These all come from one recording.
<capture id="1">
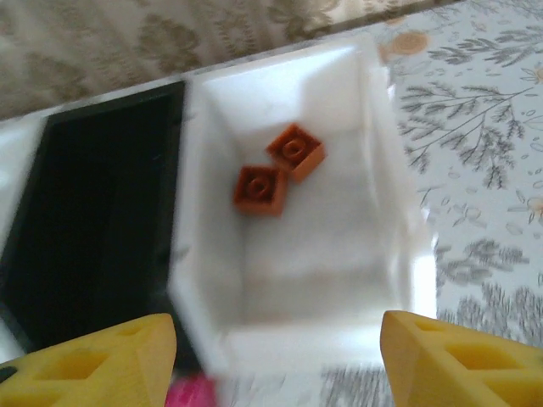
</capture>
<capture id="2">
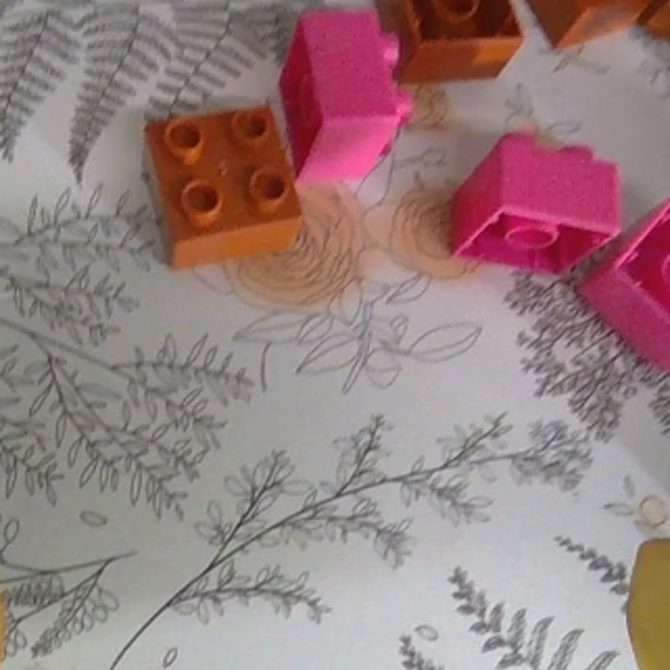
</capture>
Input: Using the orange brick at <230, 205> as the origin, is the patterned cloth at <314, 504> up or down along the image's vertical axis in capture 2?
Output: Down.
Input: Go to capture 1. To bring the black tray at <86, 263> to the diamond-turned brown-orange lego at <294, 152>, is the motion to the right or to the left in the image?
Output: Right.
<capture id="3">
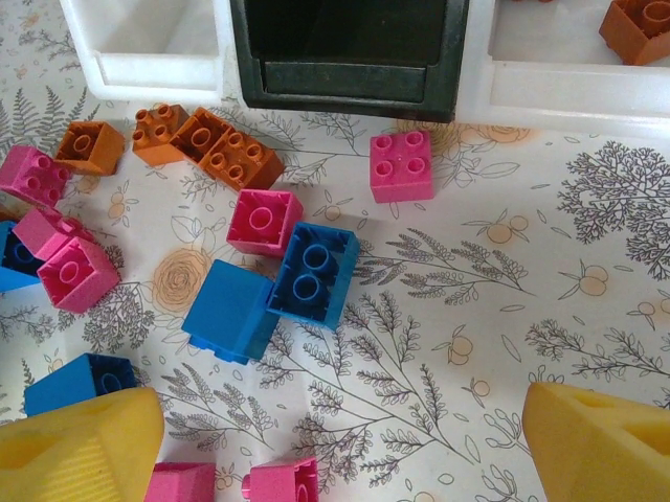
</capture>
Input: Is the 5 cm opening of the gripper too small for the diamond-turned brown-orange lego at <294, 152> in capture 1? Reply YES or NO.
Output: NO.
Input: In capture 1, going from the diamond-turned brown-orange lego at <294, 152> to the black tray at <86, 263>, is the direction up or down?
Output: Down.
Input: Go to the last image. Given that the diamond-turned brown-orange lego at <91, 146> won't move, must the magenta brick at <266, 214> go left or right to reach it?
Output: Left.
